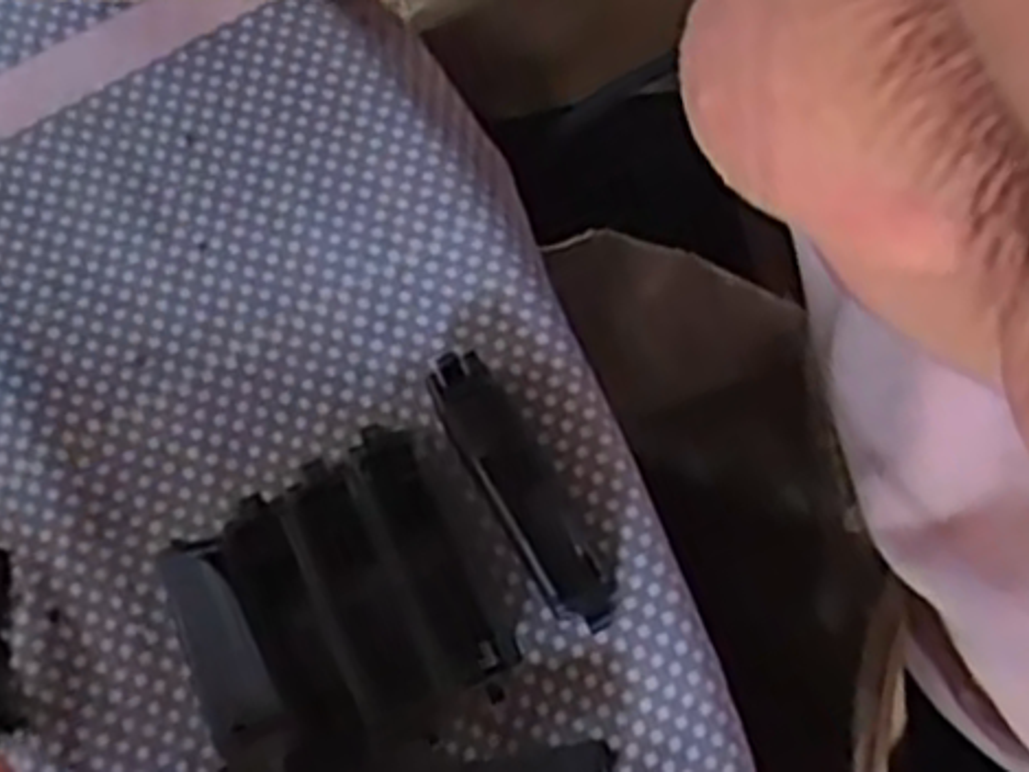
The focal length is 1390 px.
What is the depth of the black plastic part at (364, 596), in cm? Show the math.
Endpoints: (312, 474), (399, 714)
Real span ≈ 6.2 cm
Span in pixels = √((399 - 312)² + (714 - 474)²) = 255 px
Distance = focal length × real span / span in pixels = 1390 × 6.2 / 255 = 33.8 cm
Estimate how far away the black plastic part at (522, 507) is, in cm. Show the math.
Endpoints: (441, 355), (604, 626)
Real span ≈ 7.9 cm
Span in pixels = √((604 - 441)² + (626 - 355)²) = 316 px
Distance = focal length × real span / span in pixels = 1390 × 7.9 / 316 = 34.8 cm
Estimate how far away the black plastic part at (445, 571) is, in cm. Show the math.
Endpoints: (363, 433), (487, 677)
Real span ≈ 6.8 cm
Span in pixels = √((487 - 363)² + (677 - 433)²) = 274 px
Distance = focal length × real span / span in pixels = 1390 × 6.8 / 274 = 34.5 cm
